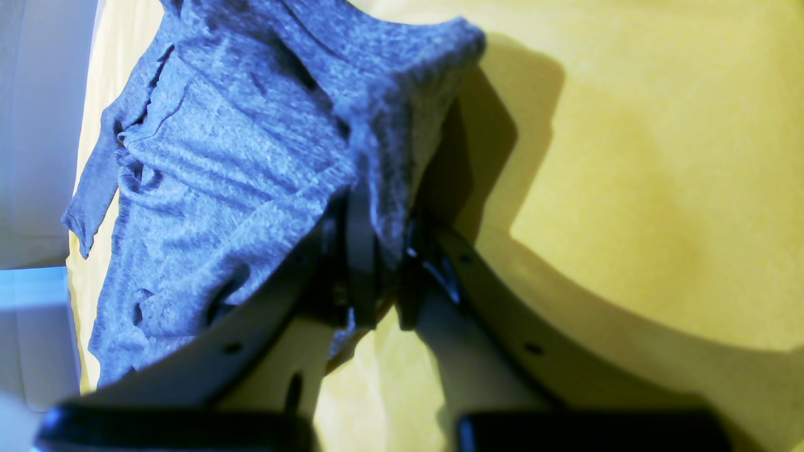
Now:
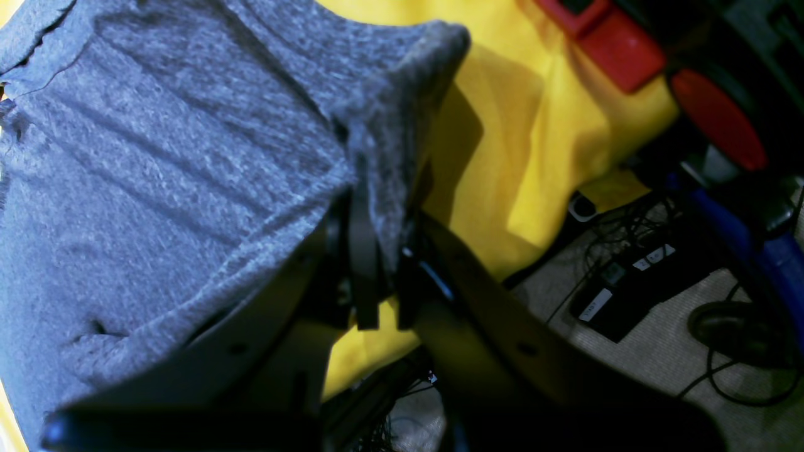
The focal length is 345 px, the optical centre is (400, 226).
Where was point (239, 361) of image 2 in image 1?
on the gripper
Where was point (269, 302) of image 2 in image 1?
on the gripper
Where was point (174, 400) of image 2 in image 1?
on the gripper
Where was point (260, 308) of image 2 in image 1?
on the gripper
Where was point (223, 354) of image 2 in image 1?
on the gripper
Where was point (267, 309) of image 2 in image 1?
on the gripper
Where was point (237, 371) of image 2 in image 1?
on the gripper
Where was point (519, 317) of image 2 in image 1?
on the gripper
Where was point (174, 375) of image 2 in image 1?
on the gripper
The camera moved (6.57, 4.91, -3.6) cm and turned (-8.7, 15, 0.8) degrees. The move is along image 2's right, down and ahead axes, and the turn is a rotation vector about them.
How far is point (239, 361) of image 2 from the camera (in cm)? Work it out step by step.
Same point in image 1: it moves with the camera, so can't triangulate
Depth by eye ≈ 5.5 cm
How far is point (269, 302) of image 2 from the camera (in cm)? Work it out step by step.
Same point in image 1: it moves with the camera, so can't triangulate
Depth by eye ≈ 6.9 cm
